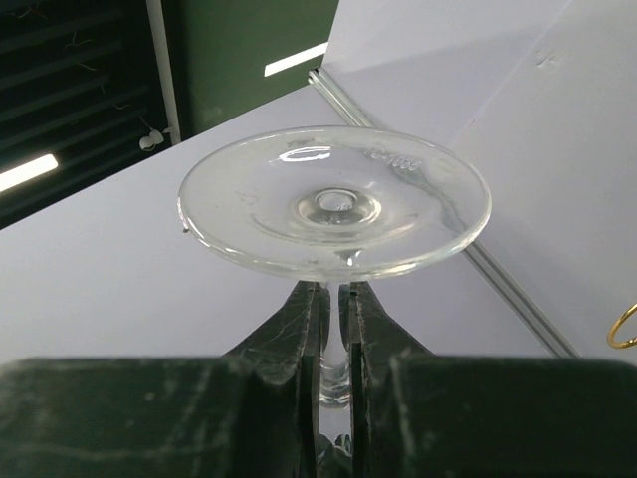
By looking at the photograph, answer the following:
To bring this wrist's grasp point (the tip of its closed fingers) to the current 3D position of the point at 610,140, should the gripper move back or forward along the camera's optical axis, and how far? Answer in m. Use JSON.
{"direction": "forward", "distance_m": 0.386}

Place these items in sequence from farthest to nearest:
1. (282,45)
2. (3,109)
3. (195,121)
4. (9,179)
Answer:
(195,121) → (9,179) → (3,109) → (282,45)

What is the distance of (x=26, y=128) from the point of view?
192.2 cm

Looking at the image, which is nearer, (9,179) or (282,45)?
(282,45)

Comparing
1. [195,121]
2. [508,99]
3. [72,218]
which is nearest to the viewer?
[508,99]

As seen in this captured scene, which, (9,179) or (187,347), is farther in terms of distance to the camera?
(9,179)

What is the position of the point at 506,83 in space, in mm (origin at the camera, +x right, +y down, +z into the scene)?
(276, -229, 614)

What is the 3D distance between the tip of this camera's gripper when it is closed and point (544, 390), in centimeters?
11.8

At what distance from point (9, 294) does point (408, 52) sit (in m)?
0.74

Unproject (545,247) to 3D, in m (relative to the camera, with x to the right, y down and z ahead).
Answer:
(0.386, 0.014, 0.706)

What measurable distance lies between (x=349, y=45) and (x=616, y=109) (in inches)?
19.82

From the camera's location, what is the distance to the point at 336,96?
92.2 centimetres

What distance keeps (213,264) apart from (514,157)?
20.66 inches

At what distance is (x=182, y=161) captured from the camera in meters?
0.81

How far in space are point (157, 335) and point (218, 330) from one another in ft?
0.30

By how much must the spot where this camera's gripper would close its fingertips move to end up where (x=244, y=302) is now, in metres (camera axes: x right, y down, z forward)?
(-0.129, 0.089, 0.581)

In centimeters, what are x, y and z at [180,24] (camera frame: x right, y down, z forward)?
(-58.0, -90.7, 184.8)

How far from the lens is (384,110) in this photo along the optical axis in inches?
33.61

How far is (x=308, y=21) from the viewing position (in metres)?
1.52

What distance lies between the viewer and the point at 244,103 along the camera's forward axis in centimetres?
203.9

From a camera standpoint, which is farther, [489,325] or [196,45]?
[196,45]

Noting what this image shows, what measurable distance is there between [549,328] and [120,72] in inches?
82.20

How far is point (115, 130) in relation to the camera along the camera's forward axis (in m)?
2.28

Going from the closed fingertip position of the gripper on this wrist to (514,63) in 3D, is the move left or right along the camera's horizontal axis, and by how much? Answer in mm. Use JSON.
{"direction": "right", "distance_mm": 270}

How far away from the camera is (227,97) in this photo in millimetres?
2069

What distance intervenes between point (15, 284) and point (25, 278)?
15 millimetres

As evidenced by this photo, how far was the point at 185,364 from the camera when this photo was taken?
3.6 cm
